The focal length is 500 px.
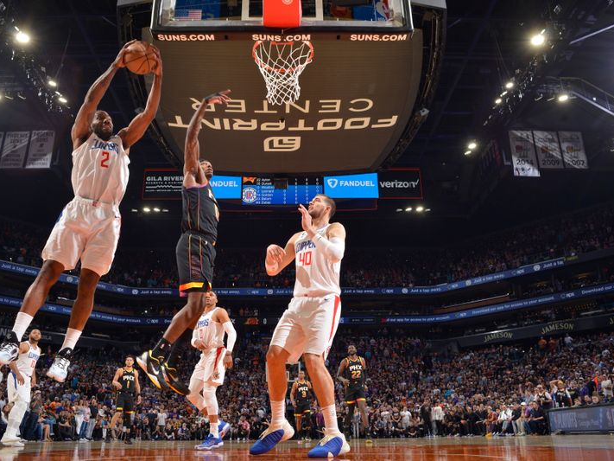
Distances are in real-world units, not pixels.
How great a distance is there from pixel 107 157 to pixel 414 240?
31326mm

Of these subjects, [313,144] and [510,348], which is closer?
[313,144]

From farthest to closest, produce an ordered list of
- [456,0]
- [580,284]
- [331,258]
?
[580,284]
[456,0]
[331,258]

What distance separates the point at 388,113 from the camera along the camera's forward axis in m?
8.73

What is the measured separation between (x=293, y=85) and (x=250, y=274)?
25535 mm

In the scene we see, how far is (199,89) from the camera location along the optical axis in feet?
26.9

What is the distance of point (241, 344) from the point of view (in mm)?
30974

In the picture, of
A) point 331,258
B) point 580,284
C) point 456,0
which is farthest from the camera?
point 580,284

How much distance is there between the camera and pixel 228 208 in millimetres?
24089

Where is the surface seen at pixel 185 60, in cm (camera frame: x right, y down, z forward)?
(-188, -261, 765)

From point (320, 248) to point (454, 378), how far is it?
24.3m

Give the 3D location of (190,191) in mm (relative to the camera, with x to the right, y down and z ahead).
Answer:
(-1330, -443, 5658)

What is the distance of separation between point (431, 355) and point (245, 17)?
2708 cm

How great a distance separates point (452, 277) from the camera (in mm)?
32859

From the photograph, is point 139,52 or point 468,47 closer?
point 139,52

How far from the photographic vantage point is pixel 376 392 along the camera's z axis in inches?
1009

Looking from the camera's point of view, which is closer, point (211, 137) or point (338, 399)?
point (211, 137)

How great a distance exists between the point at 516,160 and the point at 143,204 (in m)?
19.4

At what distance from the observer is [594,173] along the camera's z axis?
27.1 meters

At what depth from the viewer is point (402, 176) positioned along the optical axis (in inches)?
961

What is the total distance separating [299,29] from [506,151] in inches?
700

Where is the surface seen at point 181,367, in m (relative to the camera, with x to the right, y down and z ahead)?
(-7.08, 7.71, 28.01)

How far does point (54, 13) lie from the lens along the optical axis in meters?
16.4
